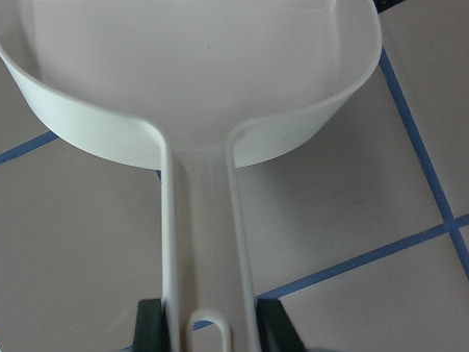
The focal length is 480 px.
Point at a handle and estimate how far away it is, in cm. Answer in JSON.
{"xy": [207, 286], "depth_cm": 15.6}
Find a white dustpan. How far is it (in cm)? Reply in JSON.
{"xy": [188, 79], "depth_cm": 25.5}
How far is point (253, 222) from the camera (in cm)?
47.9
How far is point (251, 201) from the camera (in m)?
0.478
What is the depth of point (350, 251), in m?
0.474
